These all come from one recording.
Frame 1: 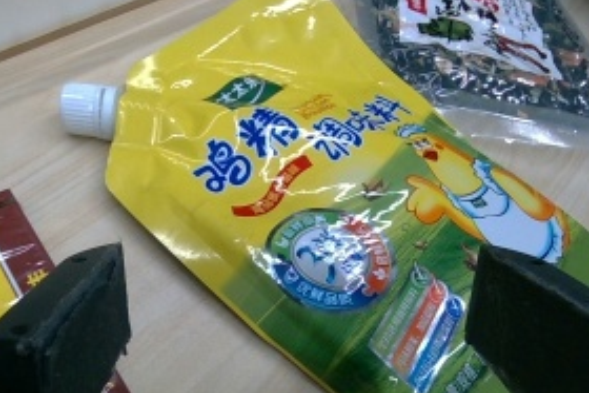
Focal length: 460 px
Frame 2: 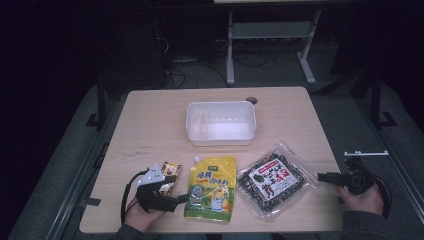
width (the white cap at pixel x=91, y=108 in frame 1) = 2.0 cm.
